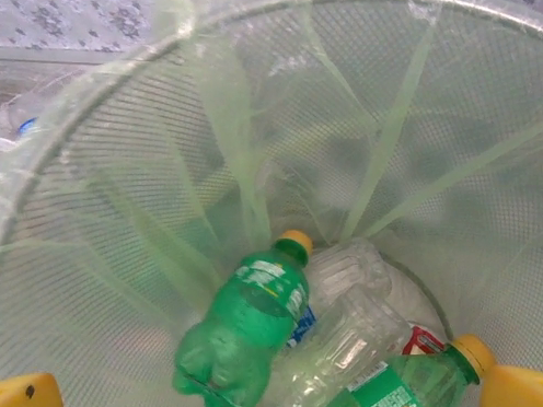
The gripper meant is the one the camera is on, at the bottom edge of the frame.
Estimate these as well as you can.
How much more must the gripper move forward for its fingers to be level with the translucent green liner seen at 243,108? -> 6.8in
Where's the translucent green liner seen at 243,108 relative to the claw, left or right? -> left
